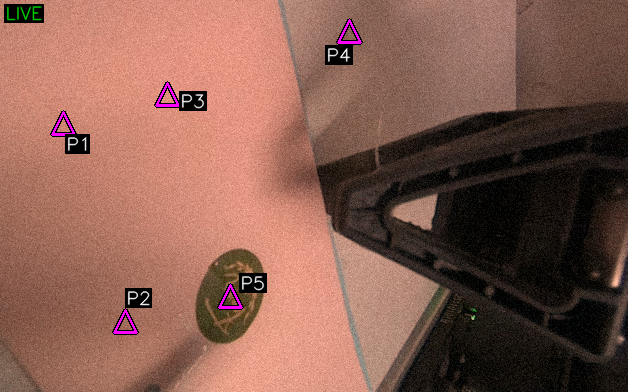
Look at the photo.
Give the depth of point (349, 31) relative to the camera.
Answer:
16.6 cm.
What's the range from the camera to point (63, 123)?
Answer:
7.3 cm.
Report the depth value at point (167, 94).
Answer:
9.4 cm.
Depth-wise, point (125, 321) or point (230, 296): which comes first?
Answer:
Point (125, 321).
